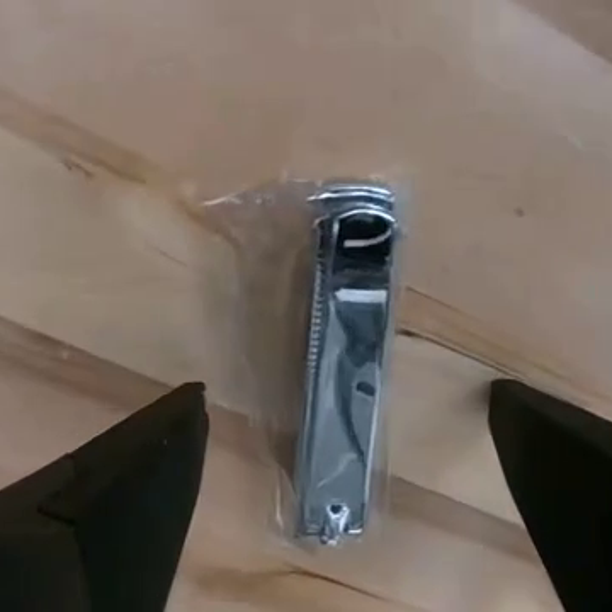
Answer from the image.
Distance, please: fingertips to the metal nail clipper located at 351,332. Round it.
2 centimetres
